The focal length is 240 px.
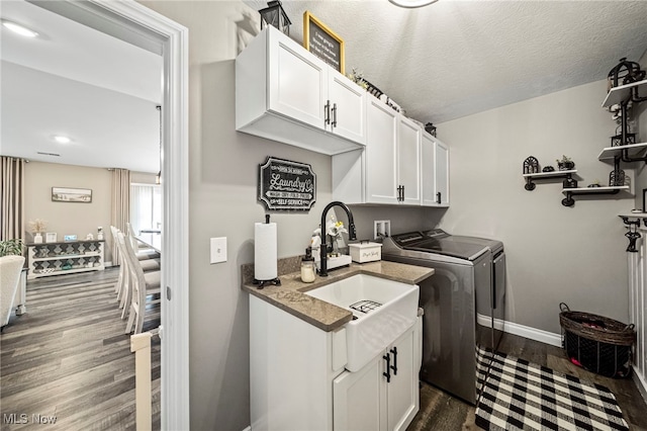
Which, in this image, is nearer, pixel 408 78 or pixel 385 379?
pixel 385 379

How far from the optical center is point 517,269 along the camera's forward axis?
2492 millimetres

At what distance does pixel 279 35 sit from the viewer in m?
1.09

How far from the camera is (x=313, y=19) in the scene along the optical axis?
128cm

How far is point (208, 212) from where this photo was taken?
3.86 ft

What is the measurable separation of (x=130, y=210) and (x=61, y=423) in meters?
5.88

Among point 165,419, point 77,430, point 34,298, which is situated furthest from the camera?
point 34,298

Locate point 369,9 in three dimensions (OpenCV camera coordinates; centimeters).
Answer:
(26, -116, 133)

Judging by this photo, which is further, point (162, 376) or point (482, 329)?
point (482, 329)

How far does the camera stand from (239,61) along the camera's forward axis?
48.7 inches

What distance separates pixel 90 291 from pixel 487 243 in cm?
568

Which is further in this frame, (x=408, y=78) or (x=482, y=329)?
(x=408, y=78)

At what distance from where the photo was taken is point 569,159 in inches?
87.2

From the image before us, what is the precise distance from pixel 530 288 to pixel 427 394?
1676mm

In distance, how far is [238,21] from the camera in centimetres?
130

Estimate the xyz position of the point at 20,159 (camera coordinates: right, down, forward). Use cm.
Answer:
(-614, -114, 477)

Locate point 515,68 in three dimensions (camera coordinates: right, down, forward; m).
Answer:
(1.52, -1.17, 1.87)

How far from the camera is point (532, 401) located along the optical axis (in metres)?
1.59

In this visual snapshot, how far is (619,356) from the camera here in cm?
176

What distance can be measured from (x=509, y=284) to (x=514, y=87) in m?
1.97

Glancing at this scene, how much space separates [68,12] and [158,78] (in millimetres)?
1161

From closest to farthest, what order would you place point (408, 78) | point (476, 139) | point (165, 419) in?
point (165, 419) < point (408, 78) < point (476, 139)

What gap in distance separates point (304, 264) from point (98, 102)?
286cm
